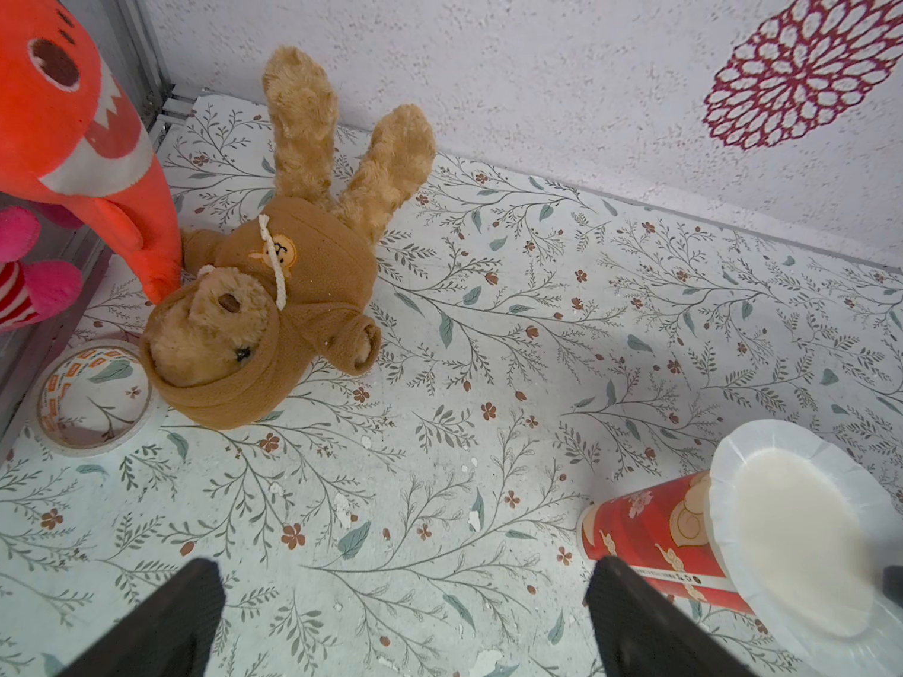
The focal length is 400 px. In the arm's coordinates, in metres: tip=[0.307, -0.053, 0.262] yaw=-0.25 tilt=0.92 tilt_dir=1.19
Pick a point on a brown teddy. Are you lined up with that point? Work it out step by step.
Brown teddy: pixel (274, 302)
Spot straight below the gripper: (363, 559)
Offset right in the image ~ -0.080 m
Offset up in the image ~ 0.162 m
Image right, in the arm's axes = (cos(yaw), sin(yaw)) = (cos(-0.25), sin(-0.25)) = (0.969, -0.247)
Image up, in the arm's axes = (-sin(yaw), cos(yaw)) = (0.247, 0.969)
Move = offset right * image right + offset up * image up = -0.080 * (0.969, -0.247) + 0.162 * (0.247, 0.969) = (-0.038, 0.177) m
Goal = tip + move = (0.307, -0.053) + (-0.038, 0.177) = (0.269, 0.124) m
Distance to move = sqrt((-0.038)**2 + 0.177**2) = 0.181 m
Lined up (within 0.02 m)? 0.181 >= 0.02, so no
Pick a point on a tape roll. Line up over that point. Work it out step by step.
Tape roll: pixel (100, 411)
Spot straight below the gripper: (363, 559)
Offset right in the image ~ -0.222 m
Offset up in the image ~ 0.104 m
Image right, in the arm's axes = (cos(yaw), sin(yaw)) = (cos(-0.25), sin(-0.25)) = (0.969, -0.247)
Image up, in the arm's axes = (-sin(yaw), cos(yaw)) = (0.247, 0.969)
Move = offset right * image right + offset up * image up = -0.222 * (0.969, -0.247) + 0.104 * (0.247, 0.969) = (-0.189, 0.156) m
Goal = tip + move = (0.307, -0.053) + (-0.189, 0.156) = (0.118, 0.103) m
Distance to move = sqrt((-0.189)**2 + 0.156**2) = 0.245 m
Lined up before the move (within 0.02 m)? 0.245 >= 0.02, so no
